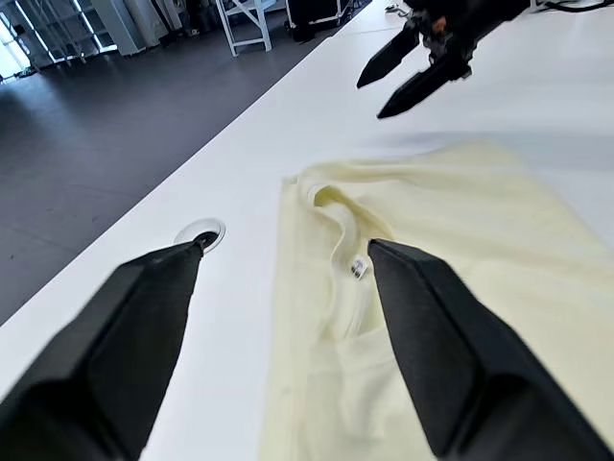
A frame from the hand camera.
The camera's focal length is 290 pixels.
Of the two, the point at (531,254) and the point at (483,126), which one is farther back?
From the camera's viewpoint, the farther of the point at (531,254) and the point at (483,126) is the point at (483,126).

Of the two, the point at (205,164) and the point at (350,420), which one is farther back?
From the camera's viewpoint, the farther of the point at (205,164) and the point at (350,420) is the point at (205,164).

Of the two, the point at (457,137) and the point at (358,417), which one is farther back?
From the camera's viewpoint, the farther of the point at (457,137) and the point at (358,417) is the point at (457,137).

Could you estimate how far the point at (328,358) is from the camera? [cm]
From the viewpoint of this photo, the point at (328,358) is 21.6 centimeters away.

